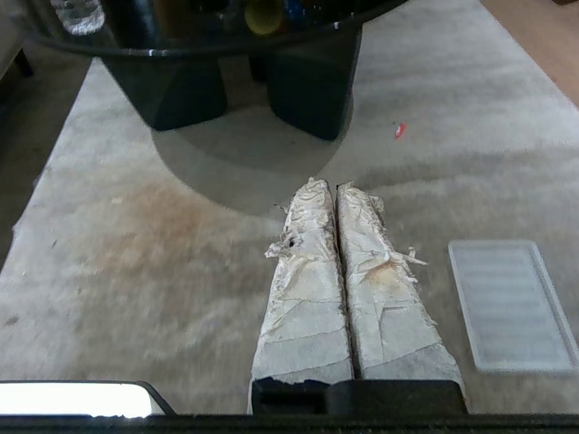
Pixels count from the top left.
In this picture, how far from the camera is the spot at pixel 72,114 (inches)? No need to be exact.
Approximately 49 inches
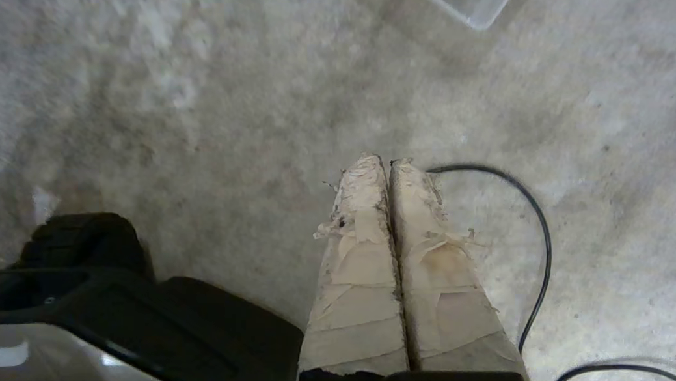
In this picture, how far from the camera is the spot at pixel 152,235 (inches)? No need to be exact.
Approximately 21 inches
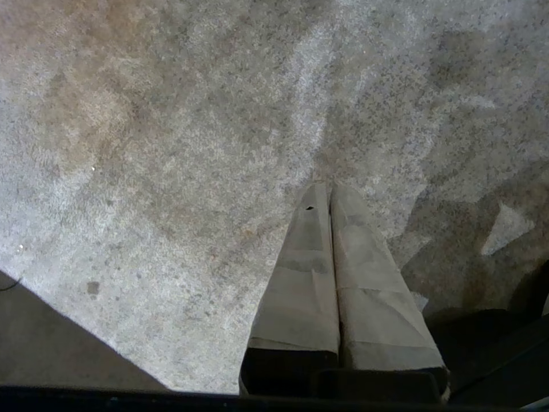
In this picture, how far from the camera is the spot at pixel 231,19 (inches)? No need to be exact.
Approximately 17 inches
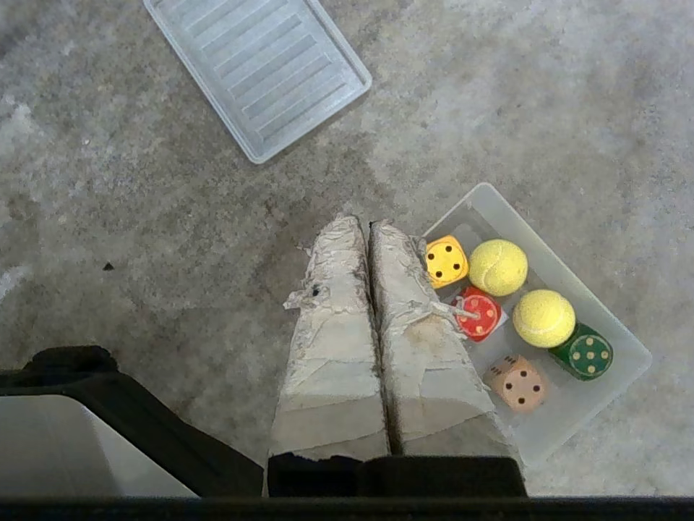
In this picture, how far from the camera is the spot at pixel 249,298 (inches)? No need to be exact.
Approximately 23 inches
